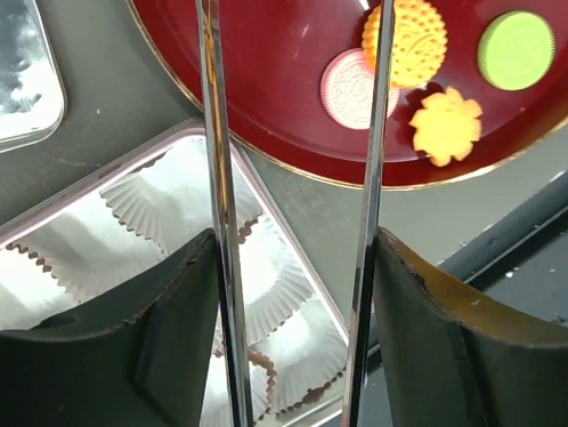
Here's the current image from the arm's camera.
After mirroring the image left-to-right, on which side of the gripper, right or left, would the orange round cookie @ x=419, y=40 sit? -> left
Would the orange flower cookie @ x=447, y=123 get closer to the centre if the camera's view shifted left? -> no
